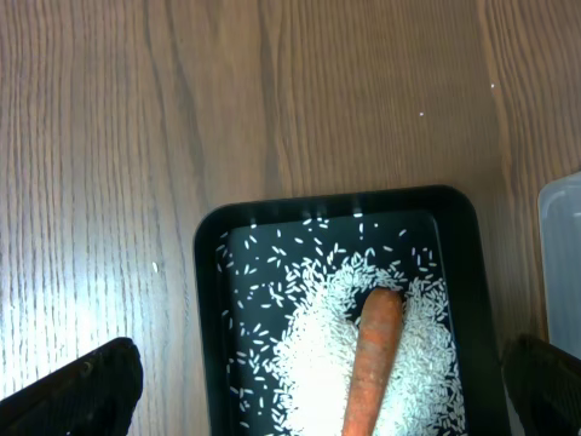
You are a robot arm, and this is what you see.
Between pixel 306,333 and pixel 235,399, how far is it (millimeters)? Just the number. 64
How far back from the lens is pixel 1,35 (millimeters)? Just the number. 286
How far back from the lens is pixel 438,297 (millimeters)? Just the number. 289
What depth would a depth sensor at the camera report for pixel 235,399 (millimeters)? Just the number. 267
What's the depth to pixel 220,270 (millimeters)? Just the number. 277
